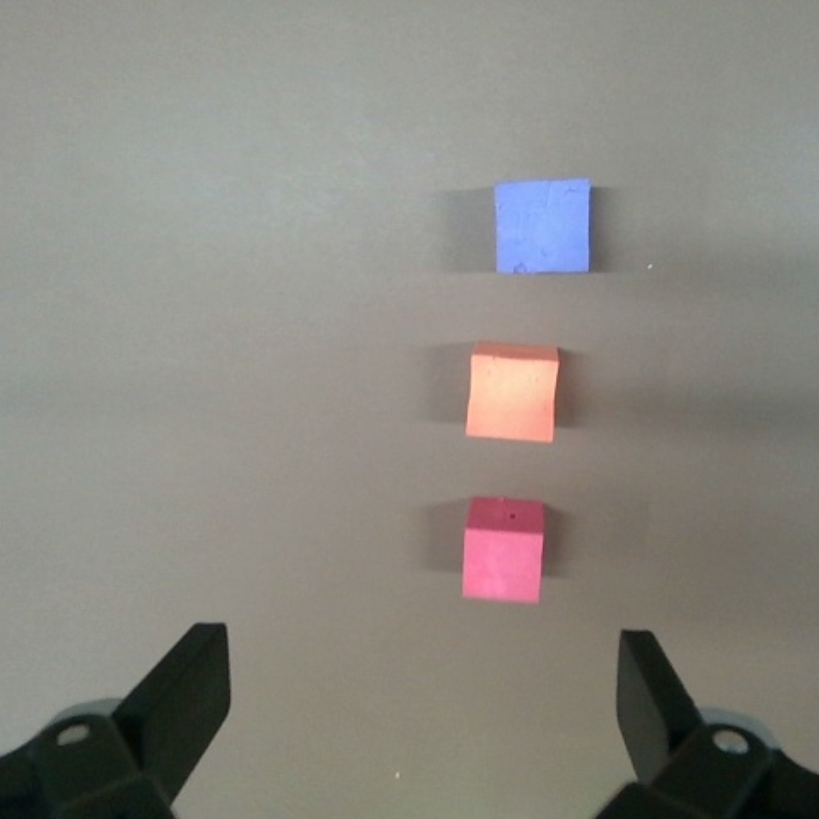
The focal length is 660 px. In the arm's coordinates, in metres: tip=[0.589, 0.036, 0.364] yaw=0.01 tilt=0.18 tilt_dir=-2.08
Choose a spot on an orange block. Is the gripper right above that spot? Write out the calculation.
Orange block: pixel (514, 393)
Spot straight below the gripper: (491, 394)
Offset right in the image: about 0.016 m
Offset up in the image: about 0.001 m
Image right, in the arm's axes = (cos(yaw), sin(yaw)) = (cos(0.01), sin(0.01)) = (1.000, 0.010)
Image up, in the arm's axes = (-sin(yaw), cos(yaw)) = (-0.010, 1.000)
Move = offset right * image right + offset up * image up = 0.016 * (1.000, 0.010) + 0.001 * (-0.010, 1.000) = (0.016, 0.001) m
Goal = tip + move = (0.589, 0.036) + (0.016, 0.001) = (0.605, 0.037) m
Length of the move = sqrt(0.016^2 + 0.001^2) = 0.016 m
Lined up (within 0.02 m)? 0.016 < 0.02, so yes
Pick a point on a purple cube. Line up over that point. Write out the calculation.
Purple cube: pixel (541, 224)
Spot straight below the gripper: (491, 394)
Offset right in the image: about 0.035 m
Offset up in the image: about 0.116 m
Image right, in the arm's axes = (cos(yaw), sin(yaw)) = (cos(0.01), sin(0.01)) = (1.000, 0.010)
Image up, in the arm's axes = (-sin(yaw), cos(yaw)) = (-0.010, 1.000)
Move = offset right * image right + offset up * image up = 0.035 * (1.000, 0.010) + 0.116 * (-0.010, 1.000) = (0.034, 0.116) m
Goal = tip + move = (0.589, 0.036) + (0.034, 0.116) = (0.623, 0.152) m
Length of the move = sqrt(0.034^2 + 0.116^2) = 0.121 m
Lined up before moving (within 0.02 m)? 0.121 >= 0.02, so no
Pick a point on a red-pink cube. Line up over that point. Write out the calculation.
Red-pink cube: pixel (504, 550)
Spot straight below the gripper: (491, 394)
Offset right in the image: about 0.008 m
Offset up in the image: about -0.122 m
Image right, in the arm's axes = (cos(yaw), sin(yaw)) = (cos(0.01), sin(0.01)) = (1.000, 0.010)
Image up, in the arm's axes = (-sin(yaw), cos(yaw)) = (-0.010, 1.000)
Move = offset right * image right + offset up * image up = 0.008 * (1.000, 0.010) + (-0.122) * (-0.010, 1.000) = (0.009, -0.122) m
Goal = tip + move = (0.589, 0.036) + (0.009, -0.122) = (0.598, -0.086) m
Length of the move = sqrt(0.009^2 + (-0.122)^2) = 0.122 m
Lined up before moving (within 0.02 m)? 0.122 >= 0.02, so no
